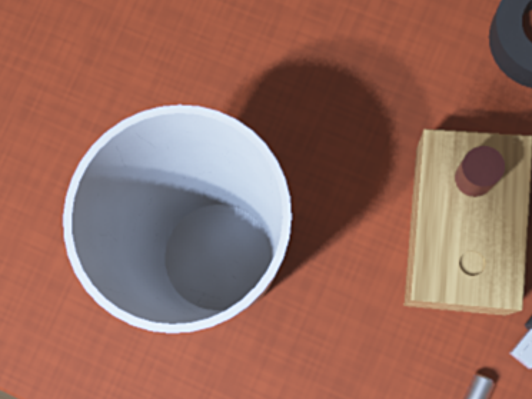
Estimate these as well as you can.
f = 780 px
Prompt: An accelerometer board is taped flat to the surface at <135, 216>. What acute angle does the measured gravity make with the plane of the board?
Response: 7 deg

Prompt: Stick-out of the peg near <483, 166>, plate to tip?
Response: 2.1cm

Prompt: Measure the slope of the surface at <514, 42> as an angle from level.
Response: 0 deg

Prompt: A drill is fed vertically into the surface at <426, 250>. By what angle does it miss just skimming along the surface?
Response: 90 deg

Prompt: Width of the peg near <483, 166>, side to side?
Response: 1.8cm

